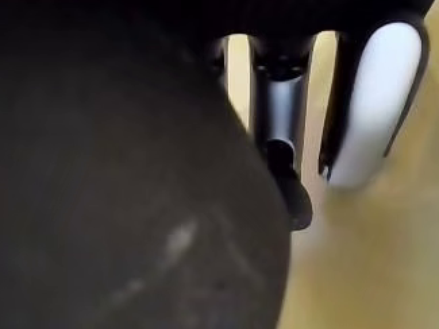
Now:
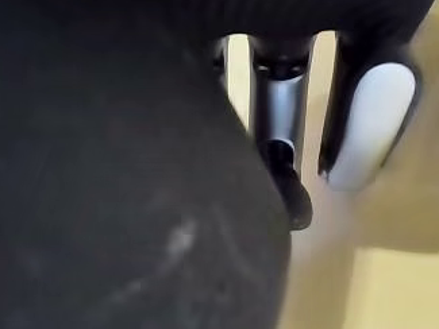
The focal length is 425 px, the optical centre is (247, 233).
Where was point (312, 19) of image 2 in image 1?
on the gripper
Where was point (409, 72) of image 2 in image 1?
moved
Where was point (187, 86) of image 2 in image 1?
on the gripper
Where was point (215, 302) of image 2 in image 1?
on the gripper
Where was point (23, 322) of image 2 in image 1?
on the gripper
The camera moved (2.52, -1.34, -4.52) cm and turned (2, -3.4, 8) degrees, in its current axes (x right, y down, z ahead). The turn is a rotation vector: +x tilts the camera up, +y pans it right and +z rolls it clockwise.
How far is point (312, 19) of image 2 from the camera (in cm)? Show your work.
In image 1: it moves with the camera, so can't triangulate
Depth by eye ≈ 7.5 cm
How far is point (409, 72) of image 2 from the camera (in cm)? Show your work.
In image 1: it moved, so can't triangulate
Depth by eye ≈ 8.8 cm
